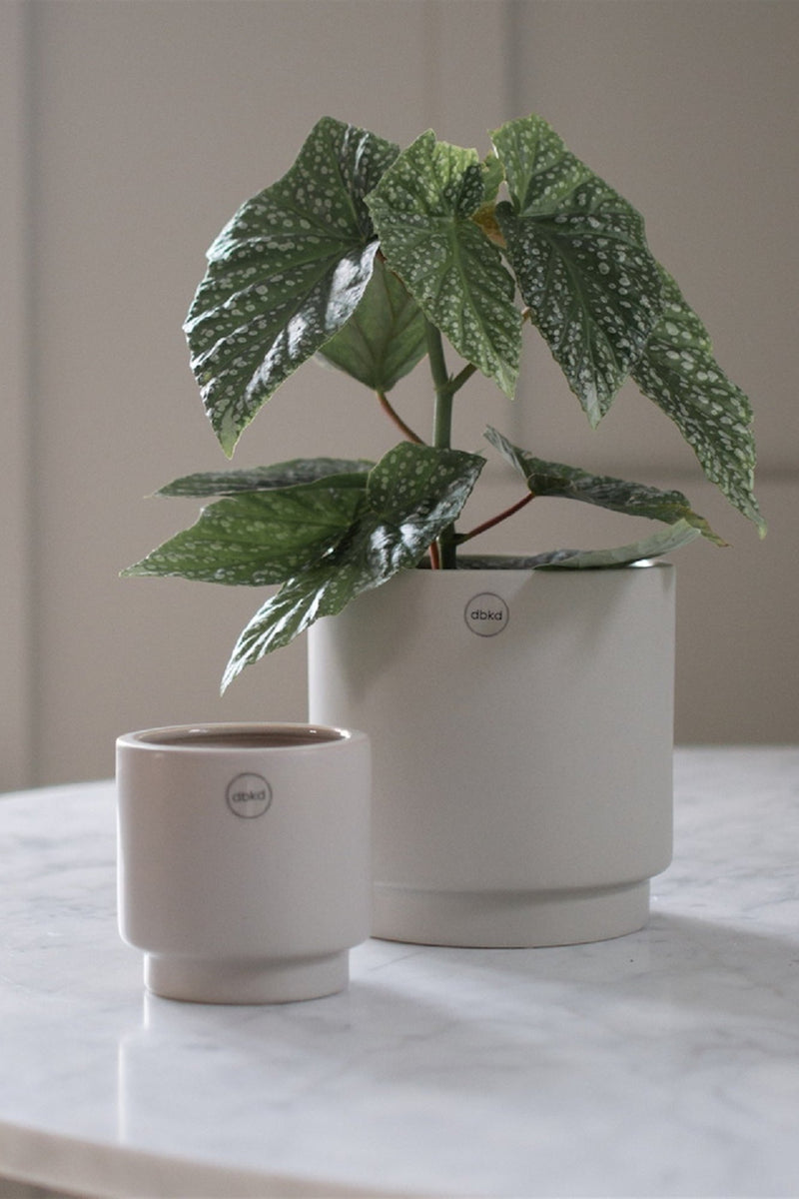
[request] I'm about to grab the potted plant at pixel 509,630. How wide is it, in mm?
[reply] Around 269mm across.
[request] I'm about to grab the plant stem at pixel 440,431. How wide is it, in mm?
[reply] Around 8mm across.
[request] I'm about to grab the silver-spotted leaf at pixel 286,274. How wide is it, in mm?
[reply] Around 65mm across.
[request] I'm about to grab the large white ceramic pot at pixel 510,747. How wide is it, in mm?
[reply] Around 163mm across.
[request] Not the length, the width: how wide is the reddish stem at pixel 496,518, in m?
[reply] I'd say 0.003m.
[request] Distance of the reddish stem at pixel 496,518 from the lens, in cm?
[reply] Its depth is about 97.7cm.
